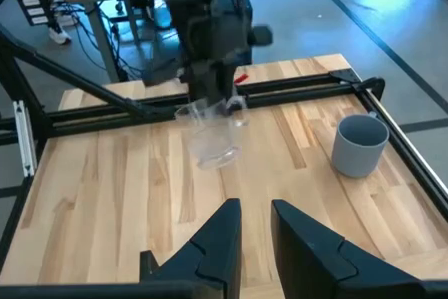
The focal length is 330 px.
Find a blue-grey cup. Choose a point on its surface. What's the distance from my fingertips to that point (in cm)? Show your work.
Where the fingertips would meet: pixel (263, 212), depth: about 10.9 cm
Blue-grey cup: pixel (352, 164), depth: about 57.9 cm
Forward = object depth - fingertip depth = 57.9 - 10.9 = 47.0 cm
Right of the fingertips: about 20.3 cm
Down from the fingertips: about -0.5 cm
Total distance = sqrt(forward^2 + right^2 + down^2) = sqrt(47.0^2 + 20.3^2 + (-0.5)^2) = 51.2 cm
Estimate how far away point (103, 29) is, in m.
1.628
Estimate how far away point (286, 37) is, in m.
2.847
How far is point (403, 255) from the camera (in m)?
0.497
